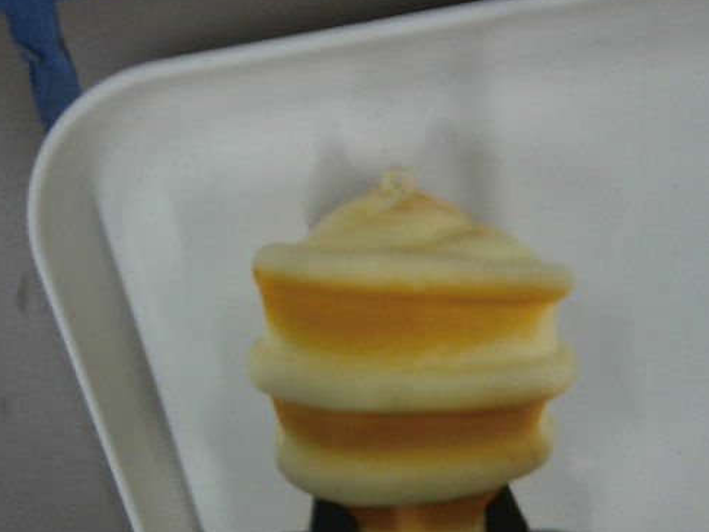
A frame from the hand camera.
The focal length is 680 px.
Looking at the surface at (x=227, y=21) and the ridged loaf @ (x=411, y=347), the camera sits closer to the ridged loaf @ (x=411, y=347).
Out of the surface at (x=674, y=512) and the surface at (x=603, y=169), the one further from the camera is the surface at (x=674, y=512).
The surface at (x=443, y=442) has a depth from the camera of 112 mm.
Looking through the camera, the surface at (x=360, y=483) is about 113 mm away.
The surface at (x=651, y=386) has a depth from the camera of 159 mm.
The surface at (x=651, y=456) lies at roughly 166 mm from the camera.
